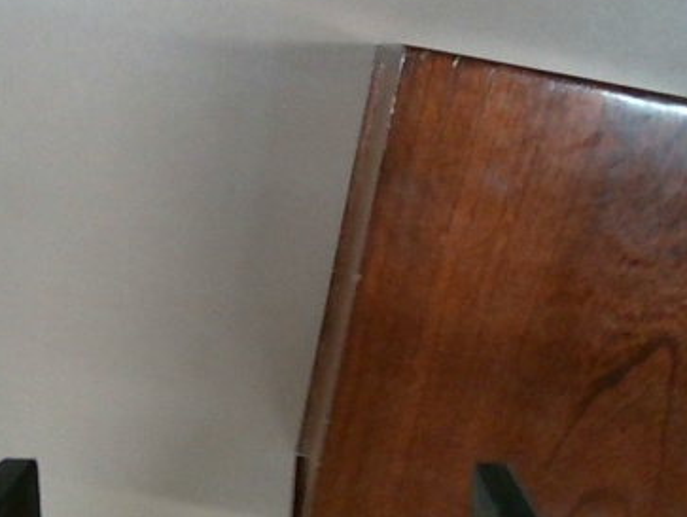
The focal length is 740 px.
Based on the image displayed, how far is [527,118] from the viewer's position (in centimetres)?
34.3

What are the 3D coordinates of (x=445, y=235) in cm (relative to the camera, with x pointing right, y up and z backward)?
(4.9, 1.1, -35.8)

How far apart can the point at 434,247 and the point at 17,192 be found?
0.367 m

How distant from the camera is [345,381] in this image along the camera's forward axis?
0.378 m

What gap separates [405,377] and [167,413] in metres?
0.308

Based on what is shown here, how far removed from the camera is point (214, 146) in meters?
0.556

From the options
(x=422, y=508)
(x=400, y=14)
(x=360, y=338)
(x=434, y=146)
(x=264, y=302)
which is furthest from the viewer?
(x=264, y=302)

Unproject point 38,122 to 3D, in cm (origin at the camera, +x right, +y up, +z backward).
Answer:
(-23.6, 10.5, -54.9)

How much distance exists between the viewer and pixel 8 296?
58.7cm

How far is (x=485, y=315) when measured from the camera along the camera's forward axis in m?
0.369

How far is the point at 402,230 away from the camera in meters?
0.357

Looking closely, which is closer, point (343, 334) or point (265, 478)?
point (343, 334)

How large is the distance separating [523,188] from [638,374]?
0.374ft

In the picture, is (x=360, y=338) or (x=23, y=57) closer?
(x=360, y=338)

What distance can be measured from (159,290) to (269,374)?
0.371ft

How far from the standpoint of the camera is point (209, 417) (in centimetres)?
61.9

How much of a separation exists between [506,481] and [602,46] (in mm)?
471

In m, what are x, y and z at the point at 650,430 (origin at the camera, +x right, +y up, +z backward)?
(0.156, -0.088, -0.389)

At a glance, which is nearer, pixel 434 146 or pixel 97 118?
pixel 434 146

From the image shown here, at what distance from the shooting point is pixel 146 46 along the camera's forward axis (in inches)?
21.03

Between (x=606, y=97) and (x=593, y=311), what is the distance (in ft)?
0.341

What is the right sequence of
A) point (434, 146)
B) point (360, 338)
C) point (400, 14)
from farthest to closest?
point (400, 14)
point (360, 338)
point (434, 146)

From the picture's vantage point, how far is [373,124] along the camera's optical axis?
0.453 meters
